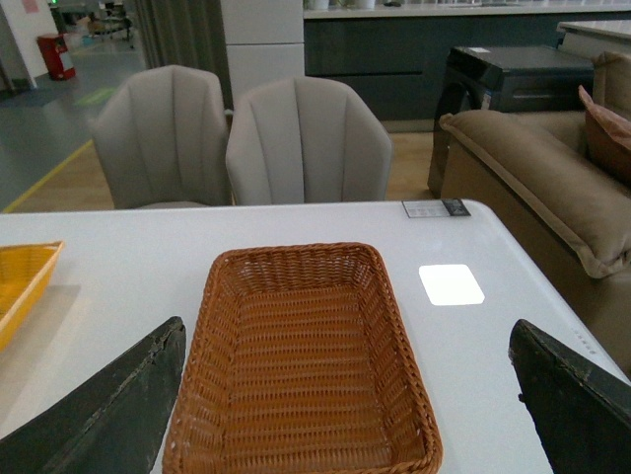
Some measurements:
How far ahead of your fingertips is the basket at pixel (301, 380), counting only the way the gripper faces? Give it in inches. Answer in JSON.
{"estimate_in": 9.6}
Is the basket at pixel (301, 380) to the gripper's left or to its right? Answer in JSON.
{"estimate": "left"}
